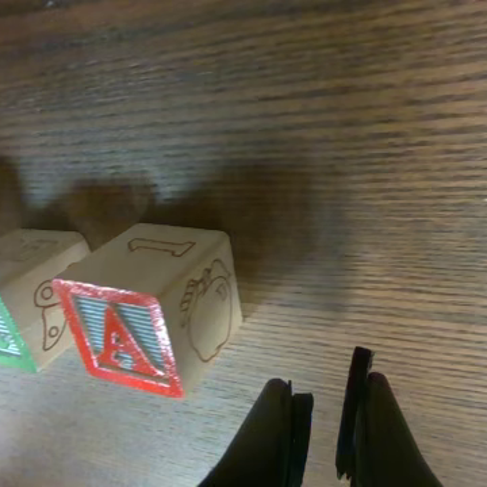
How wide is the block at (149, 291) where the fingers would close on it? I need it in inches. Answer: 1.6
